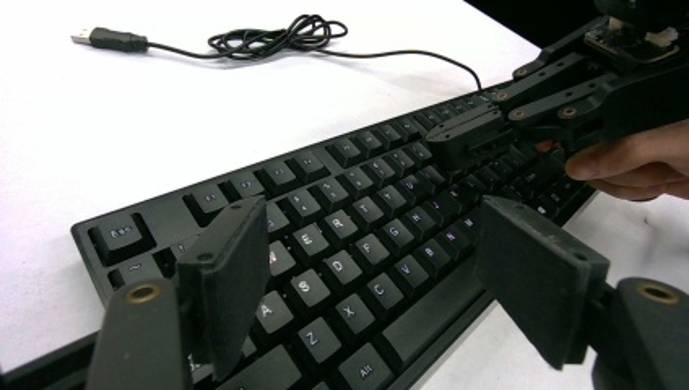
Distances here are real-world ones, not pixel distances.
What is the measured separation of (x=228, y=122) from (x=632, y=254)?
0.998ft

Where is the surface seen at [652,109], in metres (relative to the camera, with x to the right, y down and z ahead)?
(0.140, -0.039, 0.159)

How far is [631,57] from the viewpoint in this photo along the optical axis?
0.528ft

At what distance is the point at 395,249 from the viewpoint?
0.18 meters

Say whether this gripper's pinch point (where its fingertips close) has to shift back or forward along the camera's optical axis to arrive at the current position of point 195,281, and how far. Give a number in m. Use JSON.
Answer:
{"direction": "back", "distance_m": 0.046}

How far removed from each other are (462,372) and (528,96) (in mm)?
149

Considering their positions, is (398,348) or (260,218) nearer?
(260,218)

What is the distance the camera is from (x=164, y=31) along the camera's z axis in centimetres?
28.1

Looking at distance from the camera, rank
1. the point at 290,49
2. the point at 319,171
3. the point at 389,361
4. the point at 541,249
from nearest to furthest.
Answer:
the point at 541,249
the point at 389,361
the point at 319,171
the point at 290,49

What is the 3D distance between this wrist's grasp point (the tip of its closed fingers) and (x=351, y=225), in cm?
6.3

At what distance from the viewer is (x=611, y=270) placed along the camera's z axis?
0.24 meters

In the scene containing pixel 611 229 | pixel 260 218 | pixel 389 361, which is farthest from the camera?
pixel 611 229

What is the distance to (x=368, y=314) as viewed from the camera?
149 mm

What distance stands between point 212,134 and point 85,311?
120 mm

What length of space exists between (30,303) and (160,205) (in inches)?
2.27

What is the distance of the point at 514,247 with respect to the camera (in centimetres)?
8.5

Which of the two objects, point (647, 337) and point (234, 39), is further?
point (234, 39)

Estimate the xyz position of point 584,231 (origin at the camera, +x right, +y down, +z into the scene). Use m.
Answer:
(0.178, 0.027, 0.260)

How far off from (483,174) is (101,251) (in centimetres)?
21.5

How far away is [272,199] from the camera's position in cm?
17.8

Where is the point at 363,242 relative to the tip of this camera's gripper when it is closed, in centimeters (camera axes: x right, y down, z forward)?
(-0.1, 1.6, 5.7)

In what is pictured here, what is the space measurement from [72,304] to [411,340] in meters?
0.14

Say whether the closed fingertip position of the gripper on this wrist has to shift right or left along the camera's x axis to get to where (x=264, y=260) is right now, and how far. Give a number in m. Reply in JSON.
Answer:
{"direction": "left", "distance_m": 0.033}

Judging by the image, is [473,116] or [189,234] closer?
[189,234]

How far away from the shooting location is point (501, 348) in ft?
0.58

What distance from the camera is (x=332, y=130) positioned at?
257 mm

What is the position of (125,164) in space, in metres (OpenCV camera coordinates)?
(-0.117, -0.016, 0.188)
